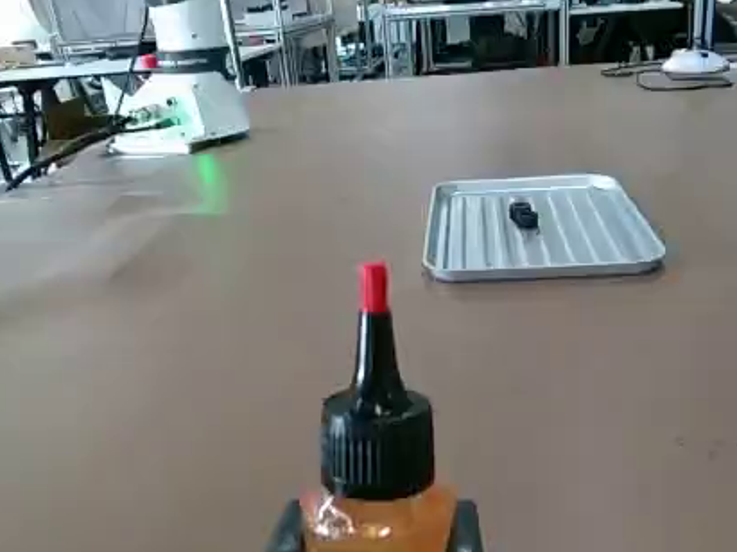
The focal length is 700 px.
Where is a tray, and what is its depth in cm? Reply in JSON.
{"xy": [594, 233], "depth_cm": 63.3}
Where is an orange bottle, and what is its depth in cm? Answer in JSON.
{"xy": [379, 520], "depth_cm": 12.4}
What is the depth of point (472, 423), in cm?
38.7
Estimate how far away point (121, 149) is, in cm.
112.2
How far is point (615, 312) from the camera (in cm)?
49.8
